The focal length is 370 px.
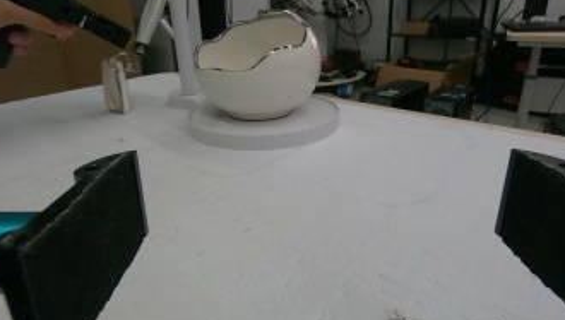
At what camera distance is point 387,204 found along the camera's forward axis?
25.0 centimetres

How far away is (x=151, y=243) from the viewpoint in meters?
0.22

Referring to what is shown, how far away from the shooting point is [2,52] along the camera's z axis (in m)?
0.40

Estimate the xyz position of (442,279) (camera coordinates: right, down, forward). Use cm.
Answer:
(7.8, 5.9, 18.3)

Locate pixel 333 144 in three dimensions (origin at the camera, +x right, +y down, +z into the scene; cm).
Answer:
(4.8, -1.5, 35.2)

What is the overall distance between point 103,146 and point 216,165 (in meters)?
0.13

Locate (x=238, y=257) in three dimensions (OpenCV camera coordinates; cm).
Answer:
(-2.4, 5.3, 20.5)

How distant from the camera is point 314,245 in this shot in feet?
0.70

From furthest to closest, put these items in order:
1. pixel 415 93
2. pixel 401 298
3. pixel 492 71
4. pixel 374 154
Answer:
pixel 492 71 → pixel 415 93 → pixel 374 154 → pixel 401 298

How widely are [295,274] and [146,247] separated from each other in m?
0.09

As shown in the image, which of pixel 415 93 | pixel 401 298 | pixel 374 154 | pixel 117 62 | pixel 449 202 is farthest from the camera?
pixel 415 93

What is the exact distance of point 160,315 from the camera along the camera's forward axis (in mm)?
169

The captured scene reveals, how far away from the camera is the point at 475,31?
245.8cm

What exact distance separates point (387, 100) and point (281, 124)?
131.9 centimetres

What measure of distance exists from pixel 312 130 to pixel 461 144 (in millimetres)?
137

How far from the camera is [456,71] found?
2.31 m

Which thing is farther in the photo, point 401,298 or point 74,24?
point 74,24

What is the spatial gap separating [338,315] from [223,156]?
0.658ft

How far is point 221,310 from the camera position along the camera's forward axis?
0.17 m

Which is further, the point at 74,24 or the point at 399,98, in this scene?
the point at 399,98

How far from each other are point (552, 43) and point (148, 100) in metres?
1.23

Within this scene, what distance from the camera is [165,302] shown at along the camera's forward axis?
0.579 feet

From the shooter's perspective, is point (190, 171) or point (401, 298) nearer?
point (401, 298)
